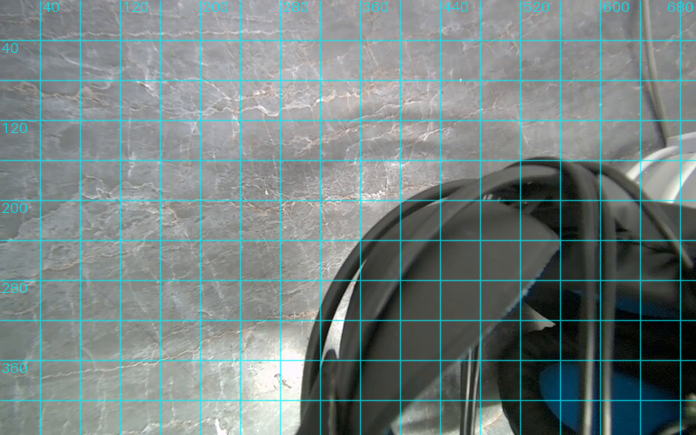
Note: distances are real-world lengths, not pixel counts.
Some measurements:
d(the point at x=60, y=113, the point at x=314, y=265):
5.8 inches
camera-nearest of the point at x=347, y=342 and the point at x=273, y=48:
the point at x=347, y=342
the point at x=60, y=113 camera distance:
4.7 inches
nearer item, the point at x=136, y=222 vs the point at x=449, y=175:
the point at x=136, y=222
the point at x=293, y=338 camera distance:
5.7 inches
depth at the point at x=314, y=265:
5.8 inches
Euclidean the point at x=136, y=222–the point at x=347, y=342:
5.0 inches
